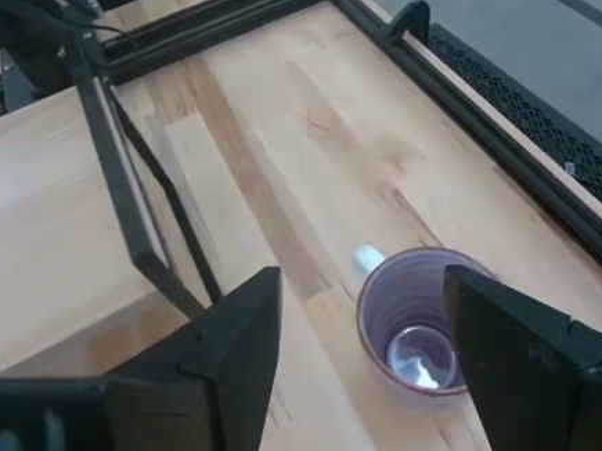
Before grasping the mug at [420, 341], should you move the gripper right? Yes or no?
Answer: Yes.
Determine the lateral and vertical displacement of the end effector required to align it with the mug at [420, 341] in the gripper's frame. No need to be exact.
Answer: Right by 7 cm and down by 16 cm.
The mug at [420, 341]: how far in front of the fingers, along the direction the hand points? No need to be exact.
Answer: 18 cm.
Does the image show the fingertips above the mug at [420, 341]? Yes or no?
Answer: Yes.
